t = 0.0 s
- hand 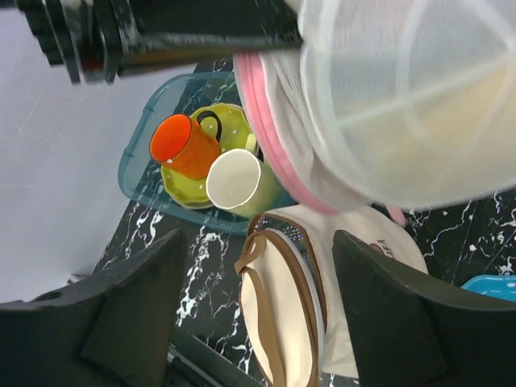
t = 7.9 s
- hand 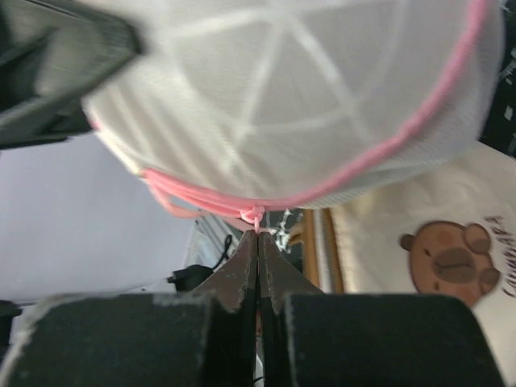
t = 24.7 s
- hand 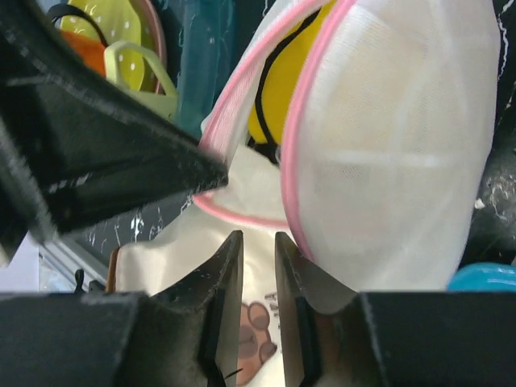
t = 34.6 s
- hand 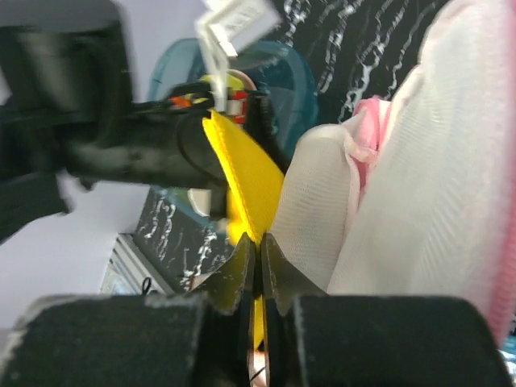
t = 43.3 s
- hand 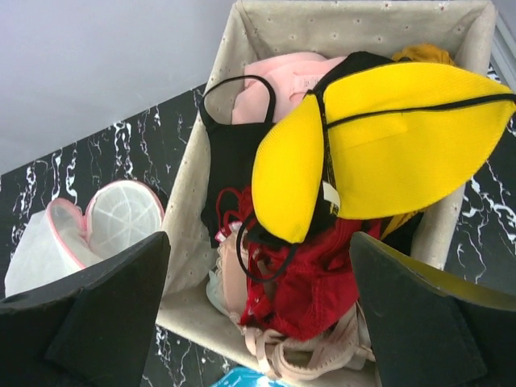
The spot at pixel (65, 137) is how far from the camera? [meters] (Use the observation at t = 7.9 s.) roughly 0.171 metres
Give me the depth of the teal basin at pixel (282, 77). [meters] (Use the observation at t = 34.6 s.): roughly 0.474 metres
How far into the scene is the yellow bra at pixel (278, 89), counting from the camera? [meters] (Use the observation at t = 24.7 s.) roughly 0.264 metres
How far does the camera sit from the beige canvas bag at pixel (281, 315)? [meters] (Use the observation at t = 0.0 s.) roughly 0.306 metres
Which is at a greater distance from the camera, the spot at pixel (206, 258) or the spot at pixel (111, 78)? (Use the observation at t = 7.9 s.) the spot at pixel (206, 258)
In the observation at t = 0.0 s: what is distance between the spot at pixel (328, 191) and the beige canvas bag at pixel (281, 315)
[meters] roughly 0.186 metres
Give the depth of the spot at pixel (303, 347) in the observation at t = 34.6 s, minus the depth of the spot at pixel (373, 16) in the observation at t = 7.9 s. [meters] -0.104 metres
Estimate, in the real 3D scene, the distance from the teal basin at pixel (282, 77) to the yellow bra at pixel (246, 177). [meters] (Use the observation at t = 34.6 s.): roughly 0.373 metres
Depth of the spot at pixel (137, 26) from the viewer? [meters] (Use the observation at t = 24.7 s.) roughly 0.334 metres
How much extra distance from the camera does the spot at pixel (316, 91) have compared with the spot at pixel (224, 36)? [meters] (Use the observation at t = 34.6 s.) roughly 0.242 metres
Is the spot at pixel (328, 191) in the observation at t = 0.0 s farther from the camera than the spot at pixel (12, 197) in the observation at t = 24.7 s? yes
